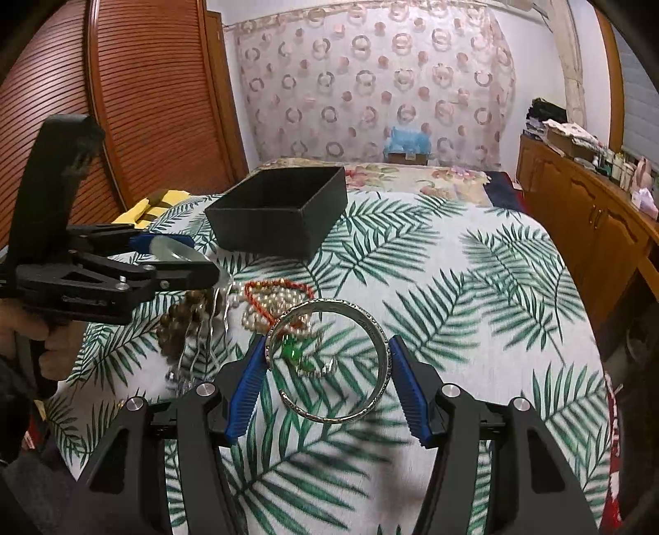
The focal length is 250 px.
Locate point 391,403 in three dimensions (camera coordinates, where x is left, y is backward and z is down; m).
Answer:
(-0.039, -0.138, 0.076)

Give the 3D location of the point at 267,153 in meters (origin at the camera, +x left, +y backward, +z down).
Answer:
(0.581, -2.155, -1.182)

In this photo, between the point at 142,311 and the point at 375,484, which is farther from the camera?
the point at 142,311

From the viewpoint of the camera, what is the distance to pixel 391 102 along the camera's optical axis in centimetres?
161.2

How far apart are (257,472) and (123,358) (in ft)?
0.574

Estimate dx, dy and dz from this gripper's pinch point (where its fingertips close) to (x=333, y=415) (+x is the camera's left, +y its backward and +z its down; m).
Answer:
(-0.002, -0.008, 0.047)

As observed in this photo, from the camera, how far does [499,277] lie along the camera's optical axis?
20.1cm

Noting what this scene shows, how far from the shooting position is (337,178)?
0.278m

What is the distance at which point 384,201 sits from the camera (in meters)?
0.325

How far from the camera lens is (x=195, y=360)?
0.576 ft

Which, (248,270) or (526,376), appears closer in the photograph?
(526,376)

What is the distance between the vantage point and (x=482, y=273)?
0.209 meters

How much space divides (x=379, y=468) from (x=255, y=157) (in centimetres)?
255.7

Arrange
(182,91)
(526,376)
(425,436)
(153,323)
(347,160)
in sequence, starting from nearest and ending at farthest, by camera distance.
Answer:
(425,436), (526,376), (153,323), (182,91), (347,160)

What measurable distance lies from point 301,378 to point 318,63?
2236mm

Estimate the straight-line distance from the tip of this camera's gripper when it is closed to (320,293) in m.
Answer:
0.091

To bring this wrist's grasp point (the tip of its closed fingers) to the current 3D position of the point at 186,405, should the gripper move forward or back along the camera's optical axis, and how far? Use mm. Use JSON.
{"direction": "back", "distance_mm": 65}

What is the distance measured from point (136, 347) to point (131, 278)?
13.7 cm

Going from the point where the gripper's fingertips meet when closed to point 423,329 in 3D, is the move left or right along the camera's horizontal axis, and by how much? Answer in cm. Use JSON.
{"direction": "right", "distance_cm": 6.8}

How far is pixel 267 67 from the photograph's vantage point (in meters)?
1.572

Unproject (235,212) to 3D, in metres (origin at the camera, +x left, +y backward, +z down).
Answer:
(0.094, -0.239, -0.067)

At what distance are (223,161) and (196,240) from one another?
1.189m

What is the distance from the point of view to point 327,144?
197.4 centimetres

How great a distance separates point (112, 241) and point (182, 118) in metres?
1.167

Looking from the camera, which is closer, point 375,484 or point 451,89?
point 375,484

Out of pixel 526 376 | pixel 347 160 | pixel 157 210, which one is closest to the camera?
pixel 526 376

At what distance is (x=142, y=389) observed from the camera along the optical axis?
154 millimetres
